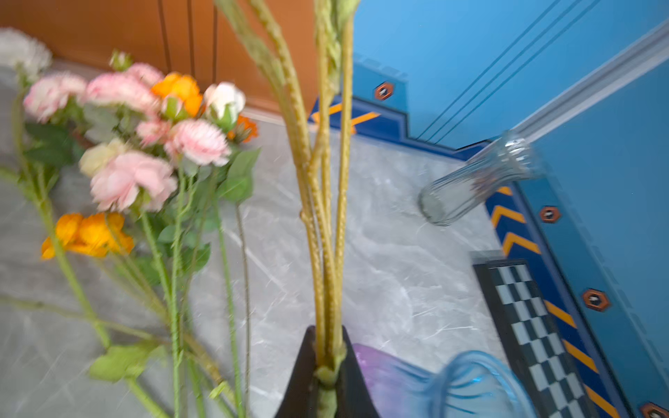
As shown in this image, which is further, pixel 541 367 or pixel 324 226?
pixel 541 367

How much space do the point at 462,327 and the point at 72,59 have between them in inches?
32.84

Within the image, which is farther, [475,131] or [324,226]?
[475,131]

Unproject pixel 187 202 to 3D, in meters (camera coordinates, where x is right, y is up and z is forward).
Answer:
(-0.187, 0.002, 0.317)

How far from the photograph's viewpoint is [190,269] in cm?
31.5

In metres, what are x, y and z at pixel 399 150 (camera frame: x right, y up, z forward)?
(0.199, 0.138, 0.636)

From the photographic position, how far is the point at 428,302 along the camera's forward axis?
463 mm

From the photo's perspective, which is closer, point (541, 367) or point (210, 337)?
point (210, 337)

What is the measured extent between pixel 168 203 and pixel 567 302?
86.4 cm

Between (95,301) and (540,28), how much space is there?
0.803 metres

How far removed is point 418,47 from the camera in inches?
17.39

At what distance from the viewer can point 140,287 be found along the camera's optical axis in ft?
0.935

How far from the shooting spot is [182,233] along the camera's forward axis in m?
0.318

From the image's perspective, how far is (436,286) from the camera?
487 millimetres

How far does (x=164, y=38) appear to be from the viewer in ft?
1.254

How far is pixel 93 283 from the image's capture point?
27.9 centimetres

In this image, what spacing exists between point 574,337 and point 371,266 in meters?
0.539

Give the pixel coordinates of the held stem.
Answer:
(340, 235)
